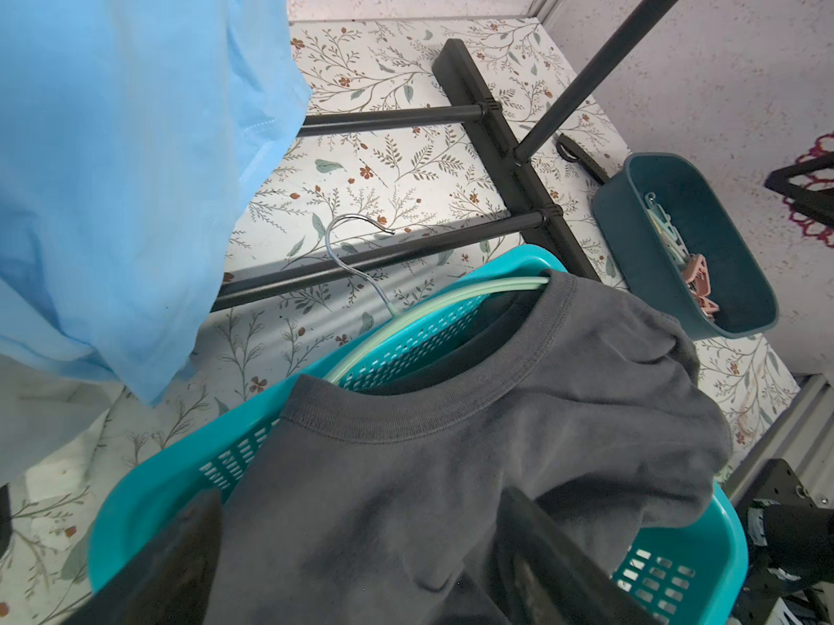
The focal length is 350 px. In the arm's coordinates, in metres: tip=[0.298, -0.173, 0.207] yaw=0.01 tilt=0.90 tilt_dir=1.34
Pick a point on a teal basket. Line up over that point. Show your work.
Teal basket: at (210, 459)
Where the gripper would land: (319, 489)
Offset right in the picture ≈ -0.053 m
Offset up in the picture ≈ 0.014 m
Picture right, in the arm's axes = (cos(yaw), sin(yaw)) = (cos(0.01), sin(0.01)) = (1.000, 0.010)
Picture up, in the arm's axes = (-sin(yaw), cos(yaw)) = (-0.010, 1.000)
Move = offset right × picture right + offset up × picture up = -0.053 × (1.000, 0.010) + 0.014 × (-0.010, 1.000) = (-0.053, 0.013) m
Target = tip + move = (0.298, -0.173) + (-0.053, 0.013) = (0.245, -0.160) m
Distance to move = √((-0.053)² + 0.013²) = 0.055 m
Lined up already (within 0.02 m)? 0.055 ≥ 0.02, so no
